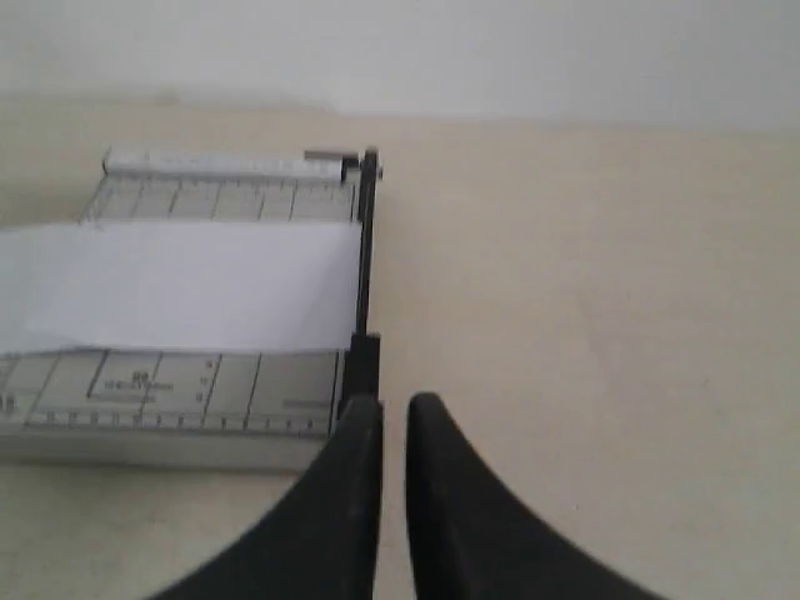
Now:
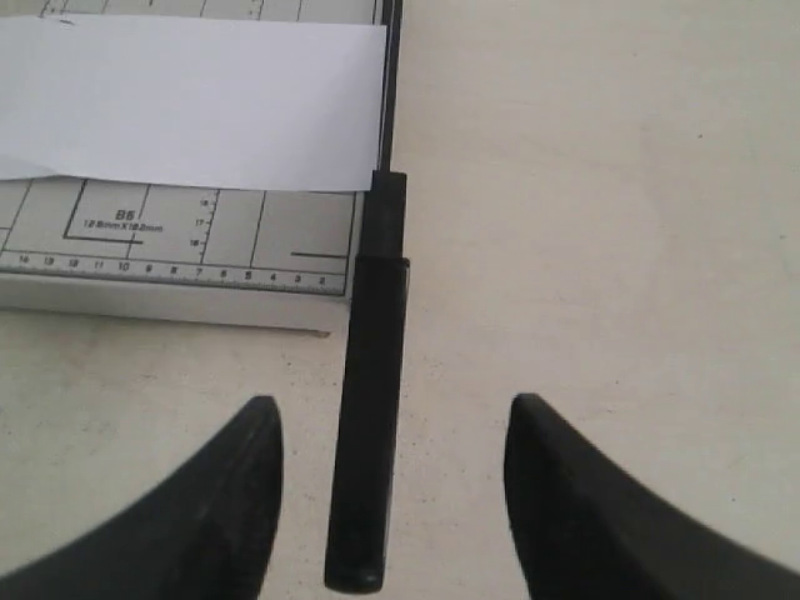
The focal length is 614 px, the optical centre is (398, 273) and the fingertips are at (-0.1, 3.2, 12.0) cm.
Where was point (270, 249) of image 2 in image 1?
[265, 400]
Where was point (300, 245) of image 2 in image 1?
[291, 396]
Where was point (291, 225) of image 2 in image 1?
[283, 380]
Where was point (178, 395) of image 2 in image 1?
[178, 536]
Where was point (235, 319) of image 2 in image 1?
[232, 463]
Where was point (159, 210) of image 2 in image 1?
[170, 373]
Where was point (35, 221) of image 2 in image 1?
[63, 385]
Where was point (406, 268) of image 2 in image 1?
[382, 408]
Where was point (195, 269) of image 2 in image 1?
[199, 419]
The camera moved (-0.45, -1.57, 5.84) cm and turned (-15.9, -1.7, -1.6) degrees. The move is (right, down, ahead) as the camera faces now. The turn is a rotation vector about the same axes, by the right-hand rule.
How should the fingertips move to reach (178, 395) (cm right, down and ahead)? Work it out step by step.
Match in image 1: (178, 536)
Lens distortion: small
With the camera's turn undone = (178, 536) rotated by (15.9, 1.7, 1.6) degrees = (209, 345)
Shift in y = 345 - 395 = -50 px
Pixels from centre = 345 - 273 = 72 px
Depth = (focal length · move down - pixels from centre · move ahead) / shift = (614 · (-1.57) - 72 · 5.84) / (-50) = (-963.98 - 420.48) / (-50) = -1384.46 / (-50) = 27.7 cm
Right of the camera = (x - centre x) · depth / focal length = (178 - 398) · 27.7 / 614 = -9.9 cm
Down from the camera = (y - centre y) · depth / focal length = (395 - 273) · 27.7 / 614 = 5.5 cm
From the fingertips = (right, down, depth) - fingertips = (-9.9, 5.5, 27.7) - (-0.1, 3.2, 12.0) = (-9.8, 2.3, 15.7) cm
Between the fingers? no
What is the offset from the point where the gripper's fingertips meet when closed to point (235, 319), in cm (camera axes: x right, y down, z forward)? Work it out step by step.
Match in image 1: (232, 463)
Lens distortion: small
With the camera's turn undone = (232, 463) rotated by (15.9, 1.7, 1.6) degrees = (256, 282)
Shift in y = 282 - 319 = -37 px
Pixels from centre = 282 - 273 = 9 px
Depth = (focal length · move down - pixels from centre · move ahead) / shift = (614 · (-1.57) - 9 · 5.84) / (-37) = (-963.98 - 52.56) / (-37) = -1016.54 / (-37) = 27.5 cm
Right of the camera = (x - centre x) · depth / focal length = (235 - 398) · 27.5 / 614 = -7.3 cm
Down from the camera = (y - centre y) · depth / focal length = (319 - 273) · 27.5 / 614 = 2.1 cm
From the fingertips = (right, down, depth) - fingertips = (-7.3, 2.1, 27.5) - (-0.1, 3.2, 12.0) = (-7.2, -1.1, 15.5) cm
Between the fingers? no
